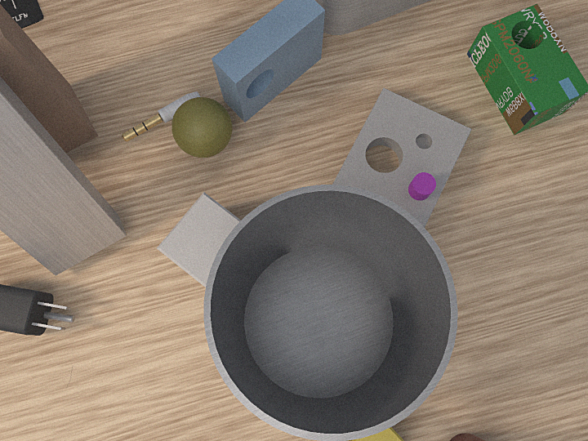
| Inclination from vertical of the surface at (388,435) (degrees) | 90 |
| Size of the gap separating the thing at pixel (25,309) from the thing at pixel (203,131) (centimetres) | 12 |
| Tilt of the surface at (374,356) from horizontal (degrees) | 0 |
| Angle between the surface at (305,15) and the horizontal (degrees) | 0 |
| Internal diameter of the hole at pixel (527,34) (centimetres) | 2 |
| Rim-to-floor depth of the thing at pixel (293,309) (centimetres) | 13 |
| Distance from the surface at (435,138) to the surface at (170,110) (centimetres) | 18 |
